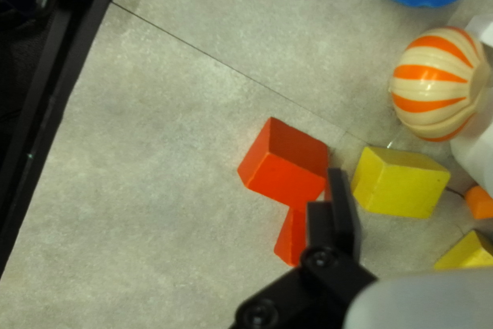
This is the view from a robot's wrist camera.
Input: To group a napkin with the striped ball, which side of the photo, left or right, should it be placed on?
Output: Right
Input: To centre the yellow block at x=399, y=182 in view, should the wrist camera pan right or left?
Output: Right
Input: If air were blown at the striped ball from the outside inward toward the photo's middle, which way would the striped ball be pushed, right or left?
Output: Left
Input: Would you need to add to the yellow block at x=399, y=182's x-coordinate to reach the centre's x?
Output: No
